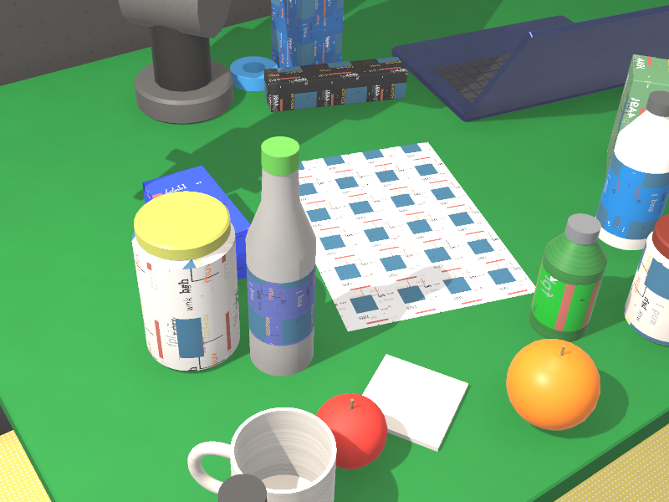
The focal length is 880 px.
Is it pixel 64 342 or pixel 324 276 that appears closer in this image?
pixel 64 342

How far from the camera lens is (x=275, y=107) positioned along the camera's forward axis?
117.1 centimetres

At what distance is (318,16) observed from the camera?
3.851 ft

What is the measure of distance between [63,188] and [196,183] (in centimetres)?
19.4

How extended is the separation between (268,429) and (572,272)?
0.318 meters

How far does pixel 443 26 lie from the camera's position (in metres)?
1.395

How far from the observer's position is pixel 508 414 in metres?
0.786

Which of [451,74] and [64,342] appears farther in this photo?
[451,74]

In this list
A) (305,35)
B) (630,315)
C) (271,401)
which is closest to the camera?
(271,401)

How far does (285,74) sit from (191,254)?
508 millimetres

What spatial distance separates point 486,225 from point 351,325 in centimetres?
22.8

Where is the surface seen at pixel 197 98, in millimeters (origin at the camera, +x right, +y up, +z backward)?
(-175, 195, -1127)

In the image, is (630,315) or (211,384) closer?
(211,384)

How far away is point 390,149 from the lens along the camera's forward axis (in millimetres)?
1114

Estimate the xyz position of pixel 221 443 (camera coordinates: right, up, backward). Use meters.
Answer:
(-0.085, -0.144, -0.658)

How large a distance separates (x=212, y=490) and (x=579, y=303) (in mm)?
379

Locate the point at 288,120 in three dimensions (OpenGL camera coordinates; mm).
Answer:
(-60, 173, -1161)

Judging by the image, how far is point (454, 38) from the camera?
4.386 feet

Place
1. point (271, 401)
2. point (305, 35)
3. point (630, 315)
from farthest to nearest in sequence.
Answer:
point (305, 35)
point (630, 315)
point (271, 401)

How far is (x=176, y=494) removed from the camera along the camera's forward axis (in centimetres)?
71.0

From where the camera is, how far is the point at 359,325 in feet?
2.846

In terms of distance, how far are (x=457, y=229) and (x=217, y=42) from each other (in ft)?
1.783

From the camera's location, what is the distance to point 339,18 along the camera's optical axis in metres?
1.202
